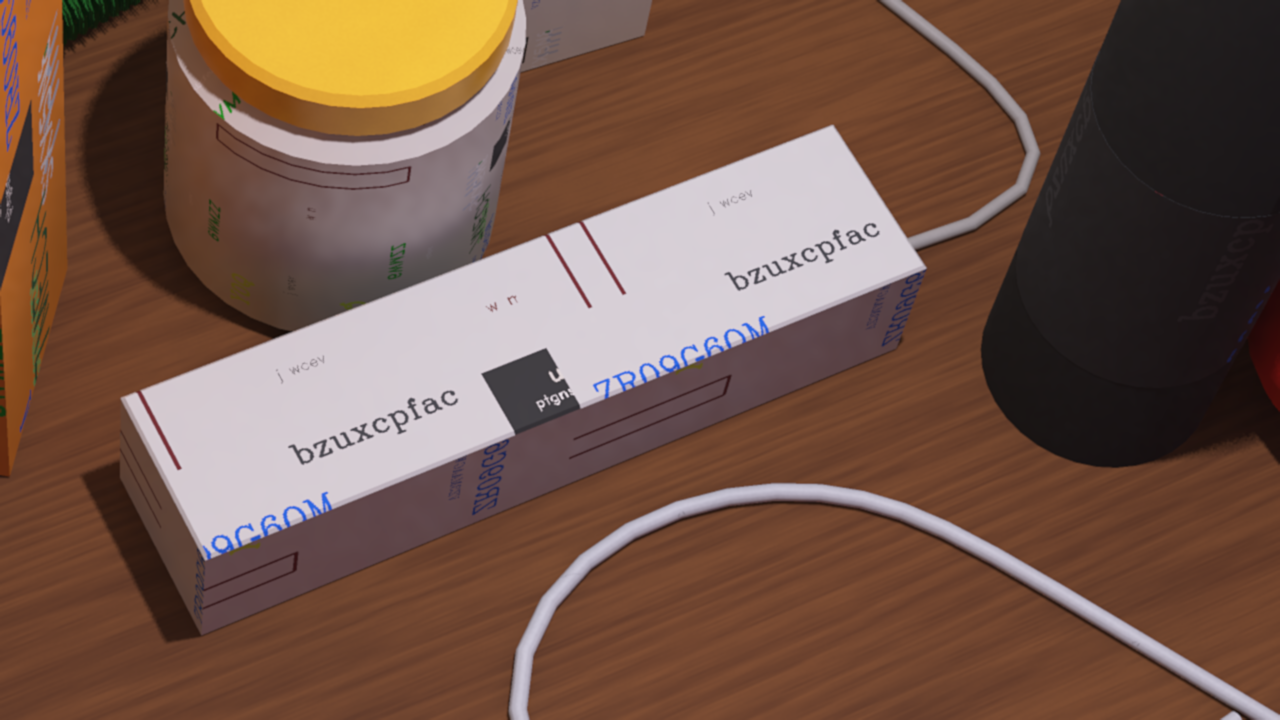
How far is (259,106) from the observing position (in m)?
0.77

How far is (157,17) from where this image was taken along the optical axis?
0.89 m

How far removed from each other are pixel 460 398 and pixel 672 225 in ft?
0.24

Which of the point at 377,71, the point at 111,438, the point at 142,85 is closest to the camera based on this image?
the point at 377,71

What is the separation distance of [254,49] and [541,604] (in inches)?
5.89

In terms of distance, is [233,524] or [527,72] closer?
[233,524]

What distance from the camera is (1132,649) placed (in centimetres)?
83.0

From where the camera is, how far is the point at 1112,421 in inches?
32.92

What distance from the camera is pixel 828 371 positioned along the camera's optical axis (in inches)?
33.66

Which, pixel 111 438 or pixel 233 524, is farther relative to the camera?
pixel 111 438

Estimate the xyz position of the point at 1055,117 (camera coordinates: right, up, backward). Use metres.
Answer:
(0.110, 0.064, -0.909)

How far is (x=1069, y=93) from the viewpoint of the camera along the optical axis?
0.91 meters

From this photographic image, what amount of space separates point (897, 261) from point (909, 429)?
0.155 ft

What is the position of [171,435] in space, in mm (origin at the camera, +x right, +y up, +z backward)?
(-107, -17, -781)

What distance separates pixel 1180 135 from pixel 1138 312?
0.07 meters

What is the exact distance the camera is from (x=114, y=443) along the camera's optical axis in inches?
32.38

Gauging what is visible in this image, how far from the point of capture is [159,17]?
0.89m
